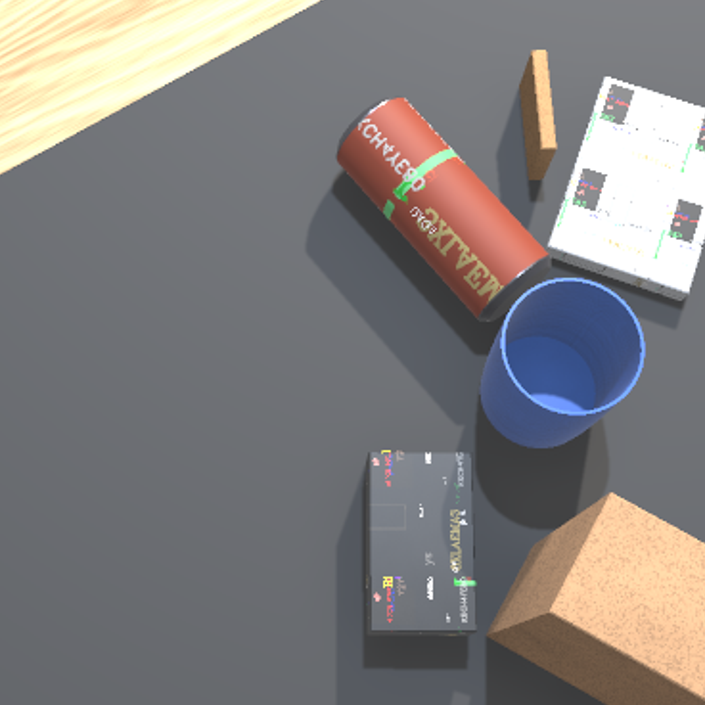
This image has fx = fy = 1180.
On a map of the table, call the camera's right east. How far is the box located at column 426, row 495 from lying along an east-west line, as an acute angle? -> 90°
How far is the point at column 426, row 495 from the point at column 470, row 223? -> 5.9 inches
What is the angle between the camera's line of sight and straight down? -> 17°
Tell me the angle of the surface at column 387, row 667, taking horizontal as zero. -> 0°
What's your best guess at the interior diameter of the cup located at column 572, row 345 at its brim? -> 2.7 inches
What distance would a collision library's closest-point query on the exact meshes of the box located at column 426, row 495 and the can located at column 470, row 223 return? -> 3.1 inches
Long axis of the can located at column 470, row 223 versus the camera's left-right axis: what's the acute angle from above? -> 50°
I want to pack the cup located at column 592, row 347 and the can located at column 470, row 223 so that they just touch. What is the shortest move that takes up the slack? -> 0.5 inches
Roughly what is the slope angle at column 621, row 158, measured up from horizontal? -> 0°
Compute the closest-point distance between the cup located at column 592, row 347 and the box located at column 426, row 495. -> 1.0 inches
